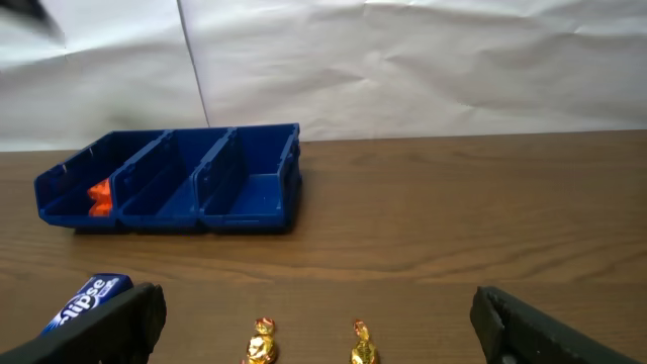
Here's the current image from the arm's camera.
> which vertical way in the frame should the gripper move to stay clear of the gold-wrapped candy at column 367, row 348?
up
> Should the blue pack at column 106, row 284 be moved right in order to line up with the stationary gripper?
Yes
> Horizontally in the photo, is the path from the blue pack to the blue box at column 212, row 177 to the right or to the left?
right
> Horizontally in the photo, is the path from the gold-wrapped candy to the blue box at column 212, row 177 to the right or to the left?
left
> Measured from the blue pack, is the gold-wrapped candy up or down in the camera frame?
down
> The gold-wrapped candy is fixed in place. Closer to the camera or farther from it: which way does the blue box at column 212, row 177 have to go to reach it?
closer
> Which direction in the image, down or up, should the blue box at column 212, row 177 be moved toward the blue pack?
down
